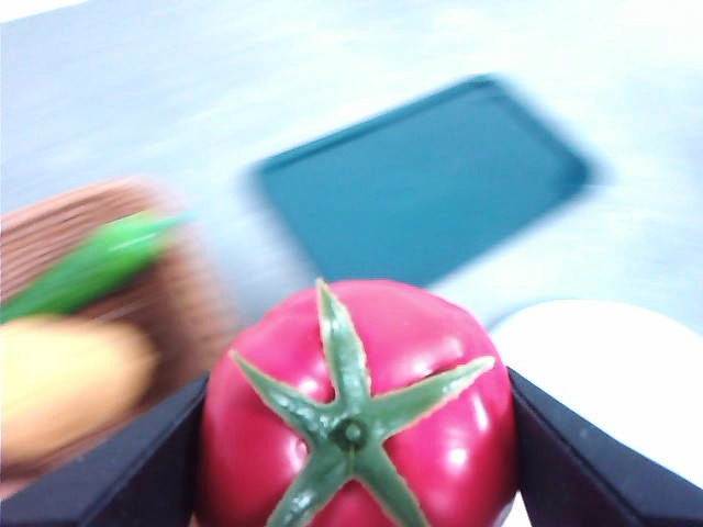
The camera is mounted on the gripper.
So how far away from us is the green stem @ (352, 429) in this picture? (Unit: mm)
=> 101 millimetres
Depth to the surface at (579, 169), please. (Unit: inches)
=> 17.4 inches
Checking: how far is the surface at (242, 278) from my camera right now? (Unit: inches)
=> 13.9 inches
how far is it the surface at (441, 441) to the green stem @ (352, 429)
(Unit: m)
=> 0.019 metres
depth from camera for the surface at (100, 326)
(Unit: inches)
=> 12.3 inches
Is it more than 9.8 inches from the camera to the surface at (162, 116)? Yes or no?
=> yes
